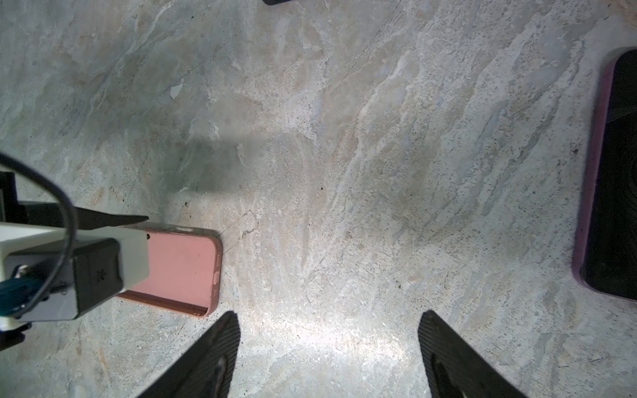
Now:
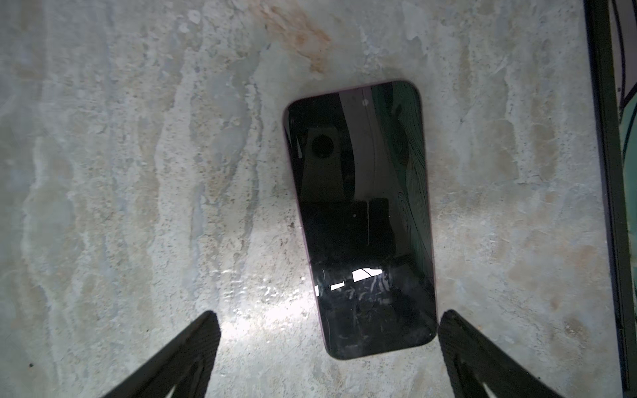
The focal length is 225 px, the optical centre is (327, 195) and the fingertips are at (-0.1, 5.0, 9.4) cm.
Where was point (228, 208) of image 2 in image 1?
[520, 123]
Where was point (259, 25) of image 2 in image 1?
[603, 3]
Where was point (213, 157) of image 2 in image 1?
[525, 84]
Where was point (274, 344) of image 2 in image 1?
[514, 250]
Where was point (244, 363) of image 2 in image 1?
[477, 255]
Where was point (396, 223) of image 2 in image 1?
out of view
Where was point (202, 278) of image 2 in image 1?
[474, 170]
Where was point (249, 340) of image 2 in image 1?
[492, 237]
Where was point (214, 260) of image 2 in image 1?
[490, 159]
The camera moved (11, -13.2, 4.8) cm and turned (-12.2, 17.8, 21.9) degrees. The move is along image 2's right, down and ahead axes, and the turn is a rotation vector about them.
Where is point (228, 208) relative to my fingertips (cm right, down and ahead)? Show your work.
Same point in image 1: (520, 123)
Lens distortion: small
Corrected for the turn = (520, 123) rotated by (12.2, -17.8, -21.9) degrees = (393, 32)
Disparity in y = 32 − 208 = -176 px
Pixels from centre = 32 − 195 = -163 px
Depth = (focal length × move down − pixels from centre × move ahead) ÷ disparity = (225 × (-13.2) − (-163) × 4.8) ÷ (-176) = (-2970 − (-782.4)) ÷ (-176) = -2187.6 ÷ (-176) = 12.4 cm
Right of the camera = (x − centre x) × depth ÷ focal length = (228 − 327) × 12.4 ÷ 225 = -5.5 cm
Down from the camera = (y − centre y) × depth ÷ focal length = (208 − 195) × 12.4 ÷ 225 = 0.7 cm
From the fingertips = (right, down, depth) − fingertips = (-5.5, 0.7, 12.4) − (-0.1, 5.0, 9.4) = (-5.4, -4.3, 3.0) cm
Between the fingers? no
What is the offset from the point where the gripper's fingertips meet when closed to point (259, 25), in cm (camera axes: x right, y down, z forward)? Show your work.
Same point in image 1: (603, 3)
Lens distortion: small
Corrected for the turn = (603, 3) rotated by (12.2, -17.8, -21.9) degrees = (429, -114)
Disparity in x = 429 − 259 = 170 px
Pixels from centre = 429 − 327 = 102 px
Depth = (focal length × move right − pixels from centre × move ahead) ÷ disparity = (225 × 11 − 102 × 4.8) ÷ 170 = (2475 − 489.6) ÷ 170 = 1985.4 ÷ 170 = 11.7 cm
Right of the camera ≈ -3.6 cm
Down from the camera ≈ -8.3 cm
From the fingertips = (right, down, depth) − fingertips = (-3.6, -8.3, 11.7) − (-0.1, 5.0, 9.4) = (-3.5, -13.3, 2.3) cm
Between the fingers? no
